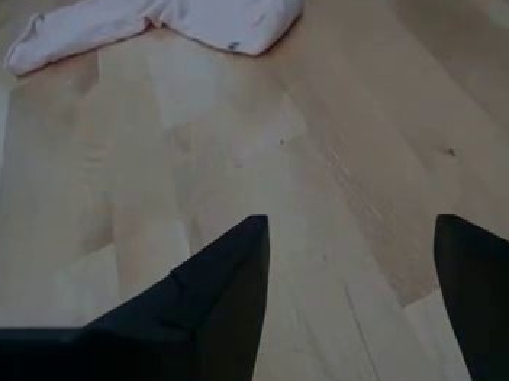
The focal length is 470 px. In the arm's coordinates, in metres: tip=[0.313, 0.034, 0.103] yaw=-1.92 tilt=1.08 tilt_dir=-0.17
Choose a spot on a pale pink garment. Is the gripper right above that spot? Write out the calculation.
Pale pink garment: pixel (234, 10)
Where the gripper would land: (417, 363)
Gap right in the image ≈ -0.101 m
Gap up in the image ≈ 0.261 m
Image right, in the arm's axes = (cos(yaw), sin(yaw)) = (cos(-1.92), sin(-1.92)) = (-0.342, -0.940)
Image up, in the arm's axes = (-sin(yaw), cos(yaw)) = (0.940, -0.342)
Move = gap right × image right + gap up × image up = -0.101 × (-0.342, -0.940) + 0.261 × (0.940, -0.342) = (0.280, 0.006) m
Target = tip + move = (0.313, 0.034) + (0.280, 0.006) = (0.593, 0.040) m
Distance to move = √(0.280² + 0.006²) = 0.280 m
Lined up (within 0.02 m)? 0.280 ≥ 0.02, so no
